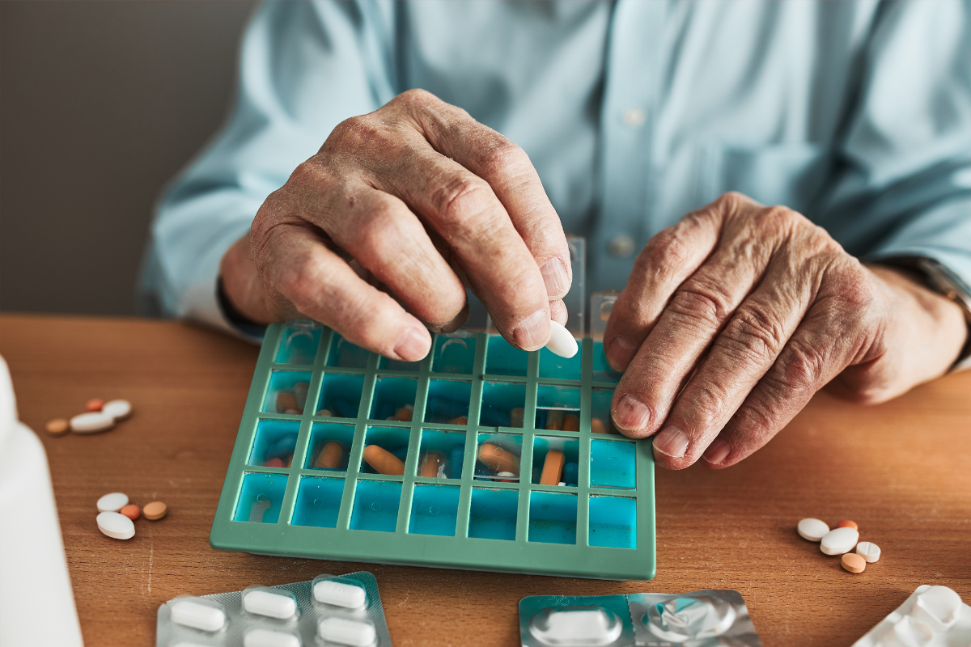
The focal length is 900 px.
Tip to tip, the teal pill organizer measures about 19.0 cm.
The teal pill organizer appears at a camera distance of 41.7 cm.
